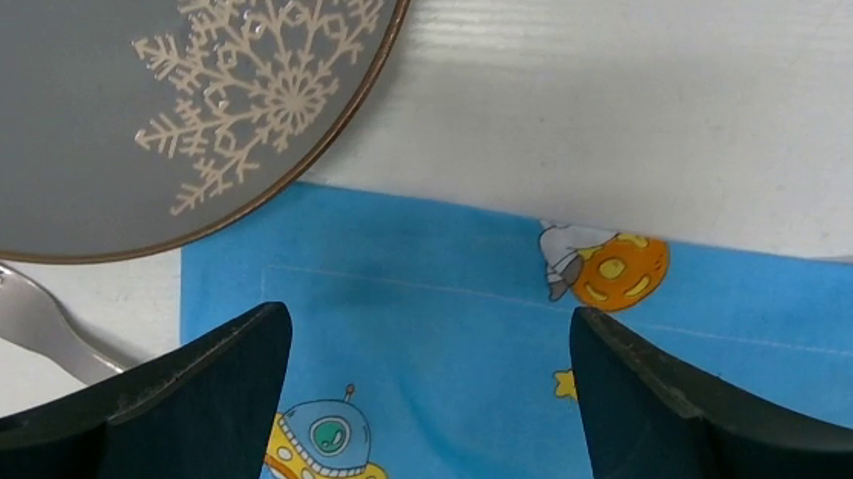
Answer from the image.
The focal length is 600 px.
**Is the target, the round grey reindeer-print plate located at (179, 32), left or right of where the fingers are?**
left

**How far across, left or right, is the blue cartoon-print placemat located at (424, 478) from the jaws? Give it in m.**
left by 0.005 m

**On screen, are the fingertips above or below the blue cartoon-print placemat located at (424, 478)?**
above

